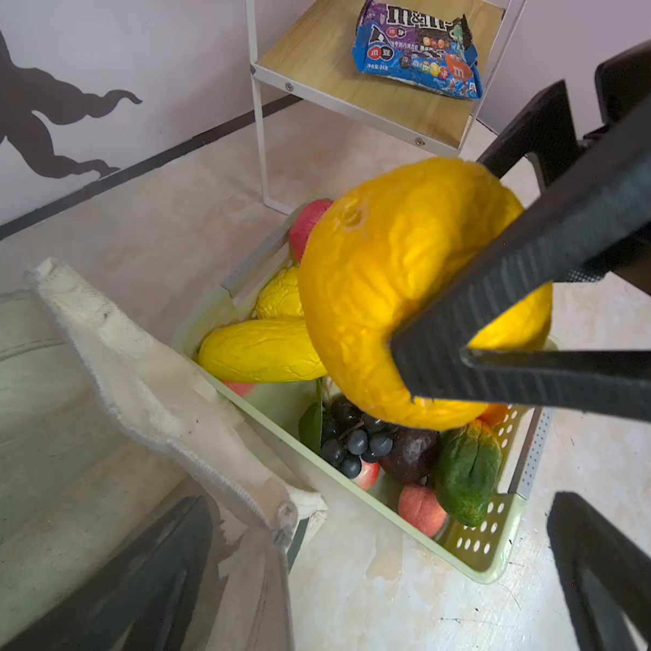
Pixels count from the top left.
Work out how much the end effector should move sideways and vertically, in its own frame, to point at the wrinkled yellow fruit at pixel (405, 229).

0.3 in right, 2.6 in up

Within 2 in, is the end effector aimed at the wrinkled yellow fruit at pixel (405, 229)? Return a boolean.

False

